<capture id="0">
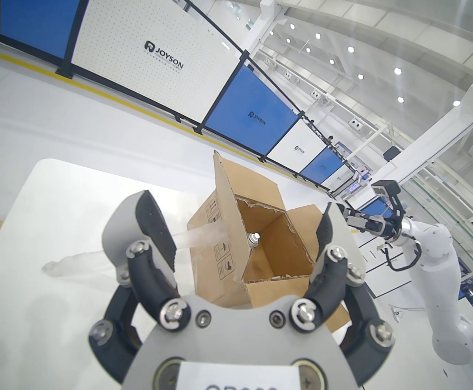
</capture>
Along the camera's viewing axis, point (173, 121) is 2.28 m out.
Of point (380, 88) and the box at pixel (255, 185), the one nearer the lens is the box at pixel (255, 185).
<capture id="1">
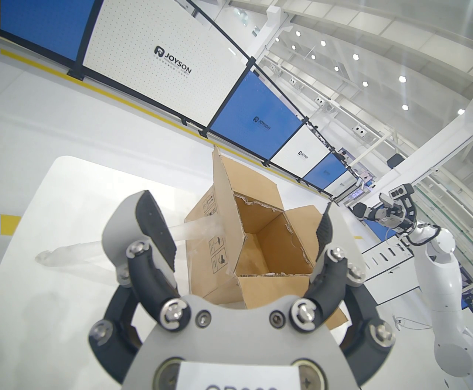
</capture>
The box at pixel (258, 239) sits 0.67 m from the camera.
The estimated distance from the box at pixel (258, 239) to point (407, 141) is 6.89 m.
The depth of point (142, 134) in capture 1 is 1.71 m.
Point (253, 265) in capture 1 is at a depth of 0.57 m.
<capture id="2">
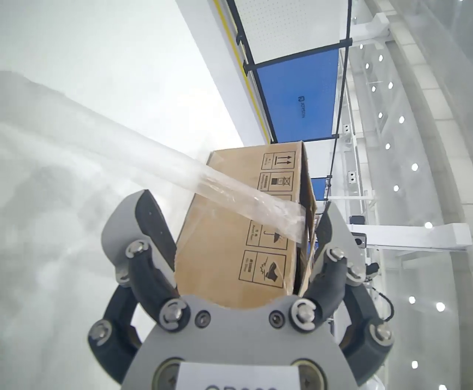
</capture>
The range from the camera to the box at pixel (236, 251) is 0.21 m.
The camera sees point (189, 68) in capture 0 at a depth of 1.95 m.
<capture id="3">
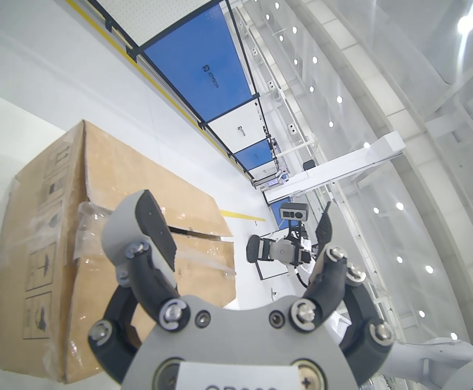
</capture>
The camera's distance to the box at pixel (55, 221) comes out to 0.14 m.
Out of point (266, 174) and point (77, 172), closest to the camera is point (77, 172).
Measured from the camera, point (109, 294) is 0.14 m away.
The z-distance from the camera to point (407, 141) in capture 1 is 5.03 m.
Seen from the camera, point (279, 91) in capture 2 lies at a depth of 2.30 m.
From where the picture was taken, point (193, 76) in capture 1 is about 2.01 m away.
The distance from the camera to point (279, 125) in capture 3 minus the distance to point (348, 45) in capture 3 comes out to 1.92 m.
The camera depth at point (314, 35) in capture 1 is 5.55 m.
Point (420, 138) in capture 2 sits 4.49 m from the camera.
